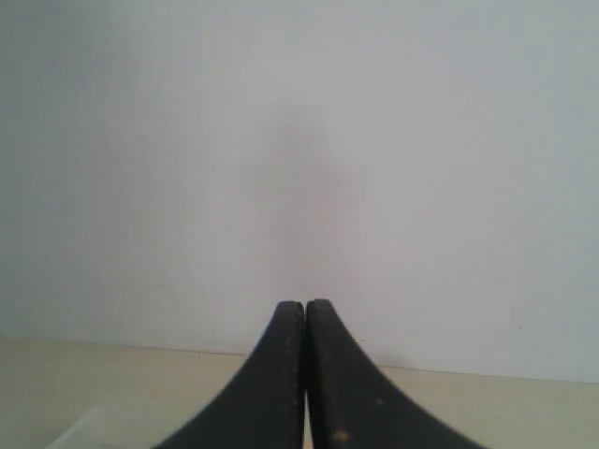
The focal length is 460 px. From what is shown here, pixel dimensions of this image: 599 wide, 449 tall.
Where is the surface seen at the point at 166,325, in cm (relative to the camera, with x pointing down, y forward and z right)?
(20.6, 79.4, -22.6)

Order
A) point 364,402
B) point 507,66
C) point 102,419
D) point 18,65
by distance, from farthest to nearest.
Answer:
point 18,65
point 102,419
point 507,66
point 364,402

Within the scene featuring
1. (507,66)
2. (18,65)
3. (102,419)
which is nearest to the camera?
(507,66)

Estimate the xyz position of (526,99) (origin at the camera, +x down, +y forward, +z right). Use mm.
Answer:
(-120, 526, 258)

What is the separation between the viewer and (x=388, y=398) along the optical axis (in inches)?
2.90

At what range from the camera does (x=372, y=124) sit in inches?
22.85

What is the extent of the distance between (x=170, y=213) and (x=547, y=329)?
21.76 inches

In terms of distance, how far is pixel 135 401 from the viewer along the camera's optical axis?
669 millimetres

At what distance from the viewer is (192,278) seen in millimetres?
742

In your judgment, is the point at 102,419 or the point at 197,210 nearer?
the point at 102,419

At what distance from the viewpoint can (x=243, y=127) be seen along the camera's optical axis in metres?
0.63

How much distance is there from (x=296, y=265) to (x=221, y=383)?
20.9 centimetres

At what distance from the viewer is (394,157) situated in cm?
58.8

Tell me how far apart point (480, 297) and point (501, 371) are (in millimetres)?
120

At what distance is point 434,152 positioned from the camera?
57.2cm

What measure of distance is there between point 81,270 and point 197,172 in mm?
303

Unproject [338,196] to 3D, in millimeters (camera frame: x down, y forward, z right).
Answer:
(-12, 626, 55)

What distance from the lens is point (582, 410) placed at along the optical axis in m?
0.57

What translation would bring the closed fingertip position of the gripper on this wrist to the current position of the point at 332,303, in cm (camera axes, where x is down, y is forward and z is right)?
(11.2, 56.9, 5.0)

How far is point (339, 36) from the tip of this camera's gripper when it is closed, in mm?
497

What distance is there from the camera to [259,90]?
60.2 centimetres

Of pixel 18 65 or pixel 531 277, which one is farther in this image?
pixel 18 65

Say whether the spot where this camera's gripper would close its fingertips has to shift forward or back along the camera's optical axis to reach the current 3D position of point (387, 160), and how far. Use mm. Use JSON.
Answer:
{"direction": "forward", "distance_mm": 471}

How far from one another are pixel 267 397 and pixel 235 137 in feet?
1.90

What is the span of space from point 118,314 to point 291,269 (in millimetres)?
343

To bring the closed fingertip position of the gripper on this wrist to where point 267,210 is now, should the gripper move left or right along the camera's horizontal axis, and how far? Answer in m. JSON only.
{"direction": "left", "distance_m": 0.046}

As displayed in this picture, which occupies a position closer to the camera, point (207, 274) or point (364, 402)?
point (364, 402)
